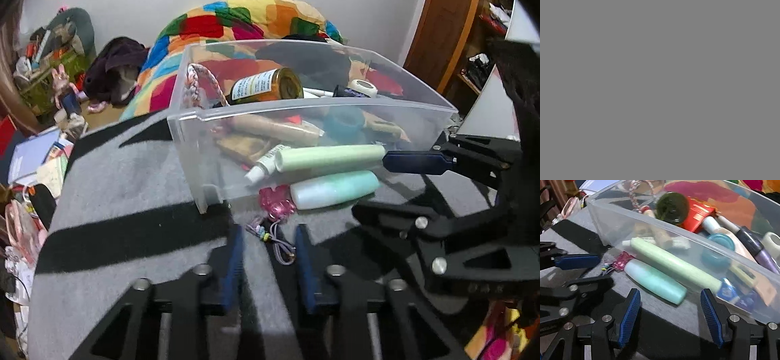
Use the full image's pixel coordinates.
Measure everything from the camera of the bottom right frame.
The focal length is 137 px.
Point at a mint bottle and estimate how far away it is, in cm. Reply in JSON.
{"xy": [655, 281], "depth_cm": 13.3}
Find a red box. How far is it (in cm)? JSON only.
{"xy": [699, 215], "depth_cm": 19.1}
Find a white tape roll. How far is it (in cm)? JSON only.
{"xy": [773, 242], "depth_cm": 15.8}
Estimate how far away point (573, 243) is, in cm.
18.5
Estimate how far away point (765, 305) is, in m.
0.093
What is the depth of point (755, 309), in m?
0.107
